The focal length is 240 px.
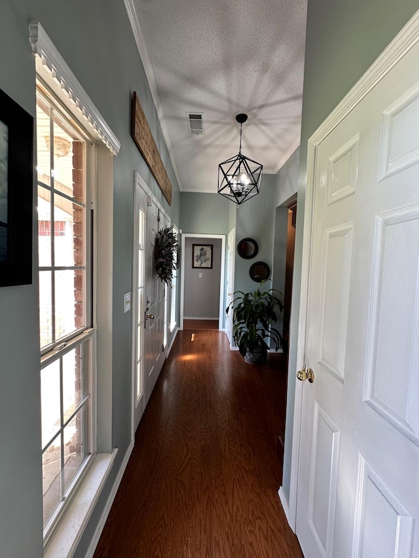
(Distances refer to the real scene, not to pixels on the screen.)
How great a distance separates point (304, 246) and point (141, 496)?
1.71 m

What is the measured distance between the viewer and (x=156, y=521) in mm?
1298

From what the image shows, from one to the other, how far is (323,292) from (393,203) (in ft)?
1.51

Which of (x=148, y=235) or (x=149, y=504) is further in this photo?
(x=148, y=235)

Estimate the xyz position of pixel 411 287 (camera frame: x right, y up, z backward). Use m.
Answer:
(0.52, -0.02, -0.62)

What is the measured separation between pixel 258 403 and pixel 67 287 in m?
2.15

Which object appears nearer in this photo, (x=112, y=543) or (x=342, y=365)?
(x=342, y=365)

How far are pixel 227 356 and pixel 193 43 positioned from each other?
3516mm

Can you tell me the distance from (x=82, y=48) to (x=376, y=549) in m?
1.91

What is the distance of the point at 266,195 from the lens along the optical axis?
12.8ft

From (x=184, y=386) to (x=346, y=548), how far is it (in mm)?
2083

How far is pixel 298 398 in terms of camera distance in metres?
1.23

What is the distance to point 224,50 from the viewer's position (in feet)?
5.56

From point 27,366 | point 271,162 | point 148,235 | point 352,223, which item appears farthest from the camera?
point 271,162

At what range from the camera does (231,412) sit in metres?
2.28

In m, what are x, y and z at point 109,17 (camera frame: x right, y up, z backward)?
(-0.48, 1.24, -1.14)

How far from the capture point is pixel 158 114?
2.38 meters

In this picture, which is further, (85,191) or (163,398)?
(163,398)

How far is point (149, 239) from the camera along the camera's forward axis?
226 centimetres

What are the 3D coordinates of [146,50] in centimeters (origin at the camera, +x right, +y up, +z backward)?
(-45, 162, -171)

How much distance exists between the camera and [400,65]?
2.13 ft

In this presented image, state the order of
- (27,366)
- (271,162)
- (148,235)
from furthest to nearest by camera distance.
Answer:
1. (271,162)
2. (148,235)
3. (27,366)

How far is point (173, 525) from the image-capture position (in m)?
1.28
